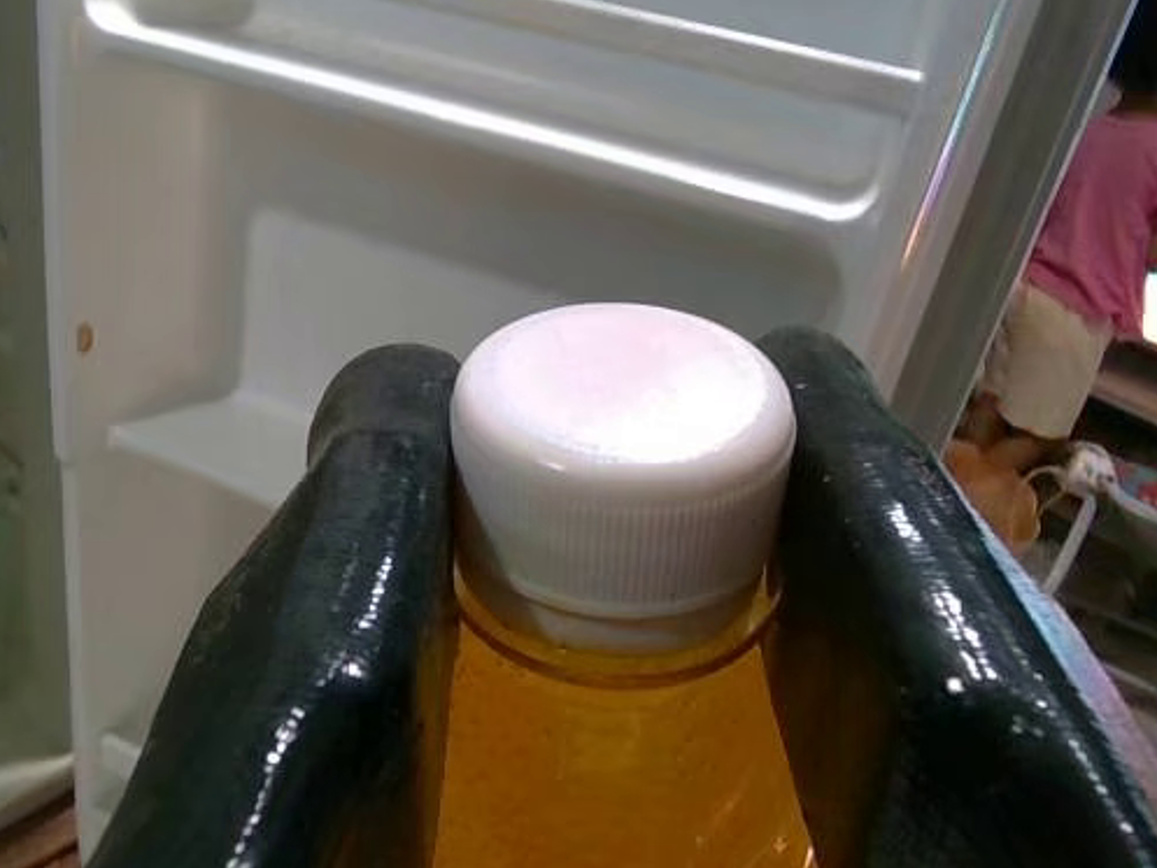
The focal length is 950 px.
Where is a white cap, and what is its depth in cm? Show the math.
Location: (625, 417)
Edge pixels: (453, 428), (784, 494)
Size in the image = √((784 - 453)² + (494 - 428)²) = 338 px
Physical size ≈ 2.6 cm
Depth = focal length · physical size / size in the image = 950 · 2.6 / 338 = 7.3 cm
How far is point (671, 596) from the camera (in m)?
0.07
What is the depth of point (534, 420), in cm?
7.2
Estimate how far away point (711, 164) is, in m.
0.34
